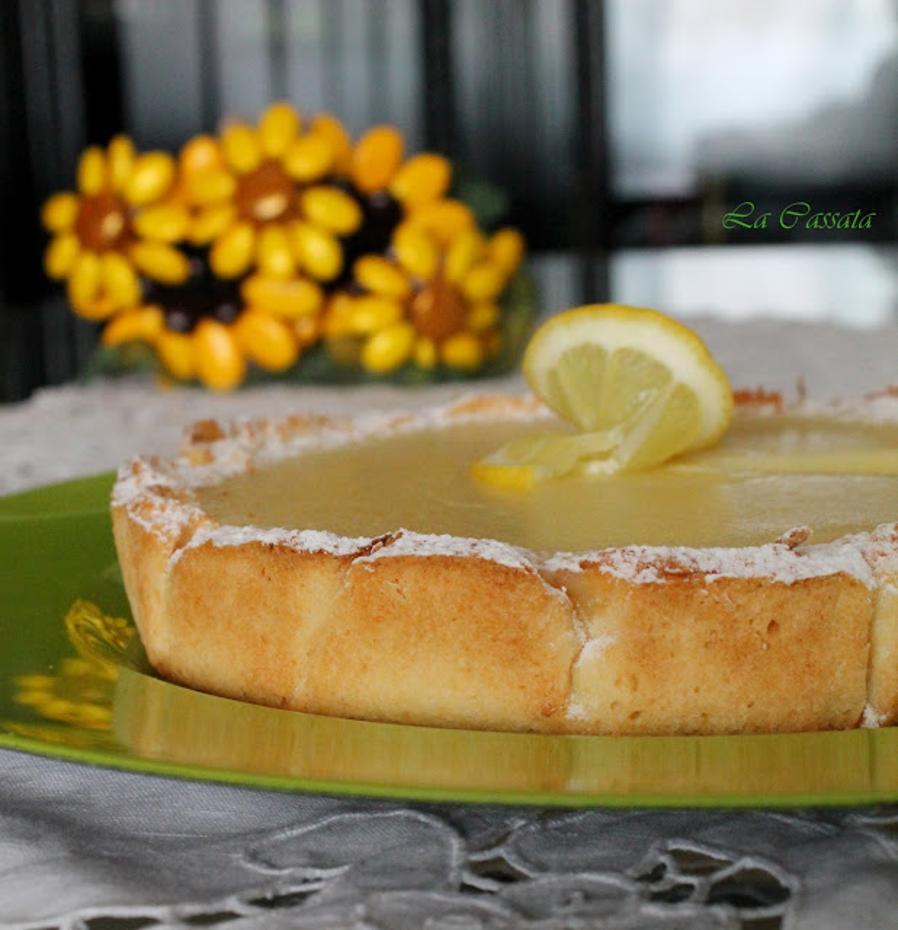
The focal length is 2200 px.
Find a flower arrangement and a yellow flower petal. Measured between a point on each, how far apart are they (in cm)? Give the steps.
Flower arrangement: at (286, 256), depth ≈ 80.7 cm
Yellow flower petal: at (282, 295), depth ≈ 81.1 cm
Offset in the image plane ≈ 1.4 cm
Depth offset = 81.1 - 80.7 = 0.4 cm
Straight-line distance = √(offset in the image plane² + depth offset²) = √(1.4² + 0.4²) = 1.5 cm
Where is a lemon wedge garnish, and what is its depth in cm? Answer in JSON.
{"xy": [615, 397], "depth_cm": 50.4}
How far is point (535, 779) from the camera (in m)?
0.379
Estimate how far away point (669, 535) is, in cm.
44.5
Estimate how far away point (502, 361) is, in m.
0.869
